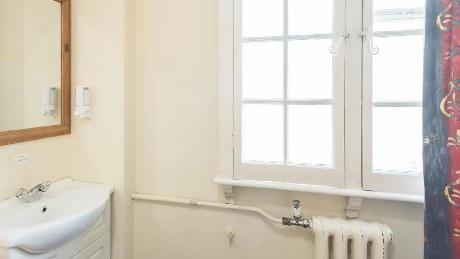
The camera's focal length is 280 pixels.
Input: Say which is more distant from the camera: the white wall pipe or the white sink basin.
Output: The white wall pipe.
